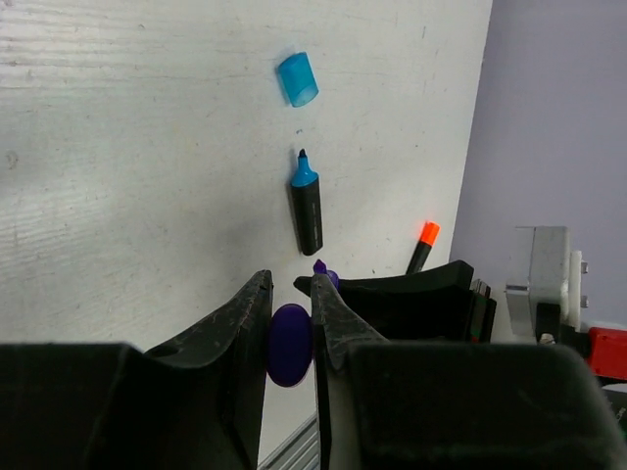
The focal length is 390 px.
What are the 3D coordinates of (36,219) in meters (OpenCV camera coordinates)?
(-0.132, -0.009, 0.187)

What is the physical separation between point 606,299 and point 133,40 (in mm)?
732

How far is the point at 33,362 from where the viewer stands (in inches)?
1.34

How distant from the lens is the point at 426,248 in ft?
1.864

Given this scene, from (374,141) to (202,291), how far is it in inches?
9.39

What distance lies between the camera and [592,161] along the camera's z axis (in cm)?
56.0

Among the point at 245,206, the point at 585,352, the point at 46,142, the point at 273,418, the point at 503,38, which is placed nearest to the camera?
the point at 585,352

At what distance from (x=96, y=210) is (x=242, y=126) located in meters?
0.111

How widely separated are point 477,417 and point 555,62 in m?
0.676

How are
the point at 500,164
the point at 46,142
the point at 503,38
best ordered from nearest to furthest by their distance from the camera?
1. the point at 46,142
2. the point at 503,38
3. the point at 500,164

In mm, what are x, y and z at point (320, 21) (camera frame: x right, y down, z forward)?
(11, -169, 295)

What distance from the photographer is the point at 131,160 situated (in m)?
0.215

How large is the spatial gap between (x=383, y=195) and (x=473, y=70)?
27.0 centimetres

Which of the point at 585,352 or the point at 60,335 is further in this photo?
the point at 60,335

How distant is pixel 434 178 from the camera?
556 mm

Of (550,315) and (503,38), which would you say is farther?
(503,38)

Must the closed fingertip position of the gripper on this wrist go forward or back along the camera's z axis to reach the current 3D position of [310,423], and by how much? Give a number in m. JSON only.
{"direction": "back", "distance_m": 0.092}

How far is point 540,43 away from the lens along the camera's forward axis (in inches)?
21.69

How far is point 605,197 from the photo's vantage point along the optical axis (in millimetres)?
564

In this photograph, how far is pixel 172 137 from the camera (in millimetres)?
230

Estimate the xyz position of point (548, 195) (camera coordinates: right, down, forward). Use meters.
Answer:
(0.388, -0.070, 0.612)

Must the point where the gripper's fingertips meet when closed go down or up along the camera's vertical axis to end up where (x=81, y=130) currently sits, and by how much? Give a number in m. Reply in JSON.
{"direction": "up", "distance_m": 0.071}

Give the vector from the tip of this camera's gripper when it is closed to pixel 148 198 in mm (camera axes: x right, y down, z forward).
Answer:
(-89, -41, 79)

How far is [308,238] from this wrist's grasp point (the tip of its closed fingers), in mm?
195

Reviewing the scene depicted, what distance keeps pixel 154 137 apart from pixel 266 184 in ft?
0.328

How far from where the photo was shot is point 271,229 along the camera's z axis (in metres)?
0.320

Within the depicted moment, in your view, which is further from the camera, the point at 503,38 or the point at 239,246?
the point at 503,38
